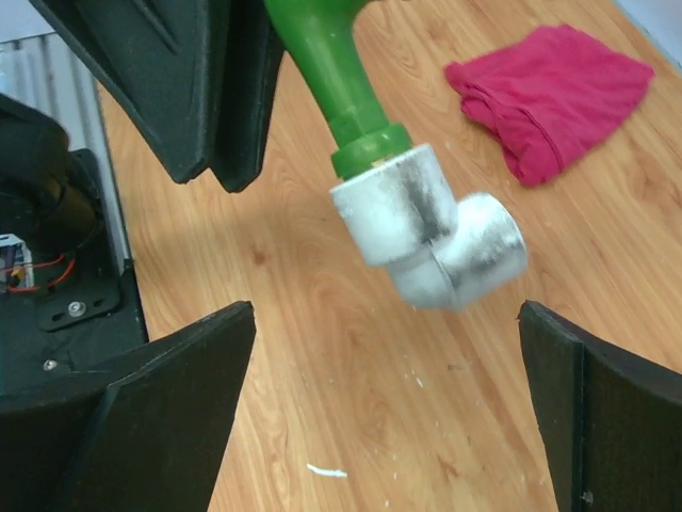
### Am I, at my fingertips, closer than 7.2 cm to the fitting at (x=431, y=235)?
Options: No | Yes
Yes

